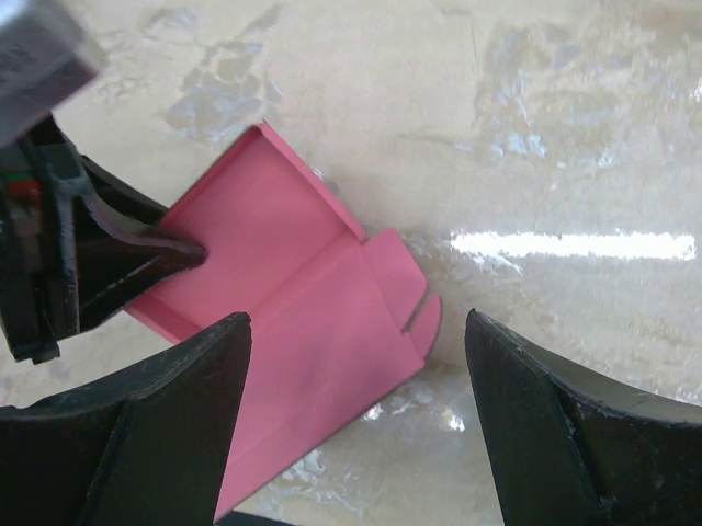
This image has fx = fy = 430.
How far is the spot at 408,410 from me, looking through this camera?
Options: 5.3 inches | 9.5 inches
9.5 inches
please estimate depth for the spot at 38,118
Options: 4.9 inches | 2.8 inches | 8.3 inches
4.9 inches
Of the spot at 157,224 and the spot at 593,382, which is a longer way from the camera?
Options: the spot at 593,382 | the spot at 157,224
the spot at 157,224
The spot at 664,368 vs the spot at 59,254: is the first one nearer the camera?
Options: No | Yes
No
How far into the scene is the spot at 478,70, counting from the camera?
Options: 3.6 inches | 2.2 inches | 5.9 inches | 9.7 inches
9.7 inches
